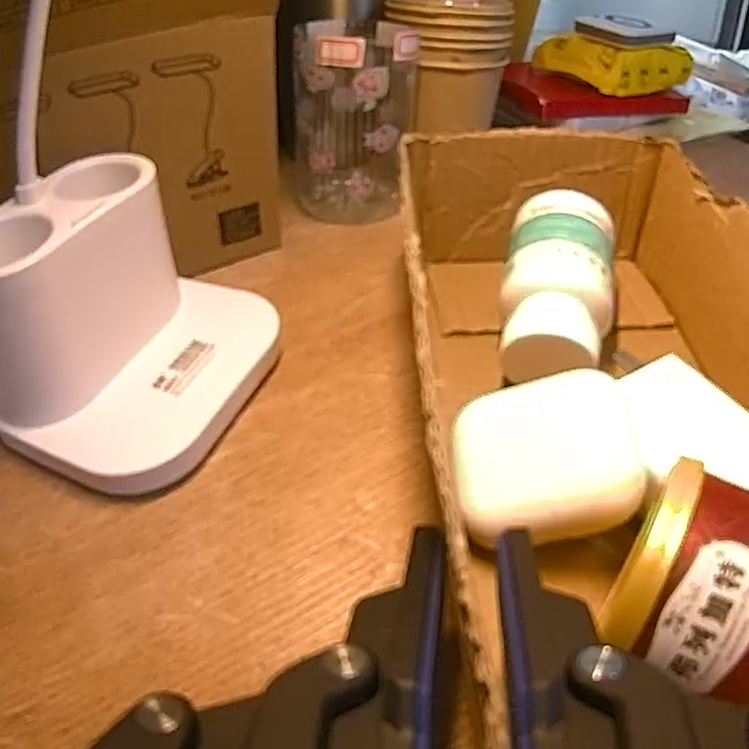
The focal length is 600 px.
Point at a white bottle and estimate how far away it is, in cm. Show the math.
Pixel: (557, 285)
Endpoints: (502, 286), (613, 286)
Apparent size = 613 − 502 = 111 px
Actual size ≈ 4.0 cm
Distance = focal length × actual size / apparent size = 600 × 4.0 / 111 = 21.6 cm
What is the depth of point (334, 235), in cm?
29.5
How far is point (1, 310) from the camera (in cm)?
13.8
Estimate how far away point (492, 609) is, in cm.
15.3
